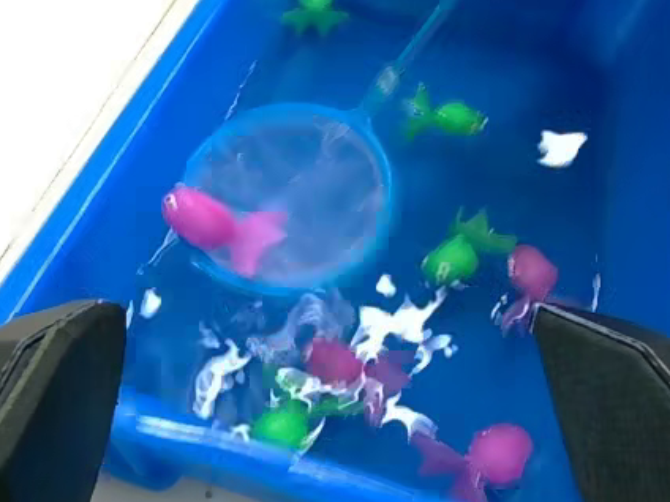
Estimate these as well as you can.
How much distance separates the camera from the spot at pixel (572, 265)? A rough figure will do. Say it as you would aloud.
Ten inches
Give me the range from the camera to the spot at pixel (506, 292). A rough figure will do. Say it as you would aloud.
Ten inches
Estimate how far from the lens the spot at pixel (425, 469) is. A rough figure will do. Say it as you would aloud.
Eight inches
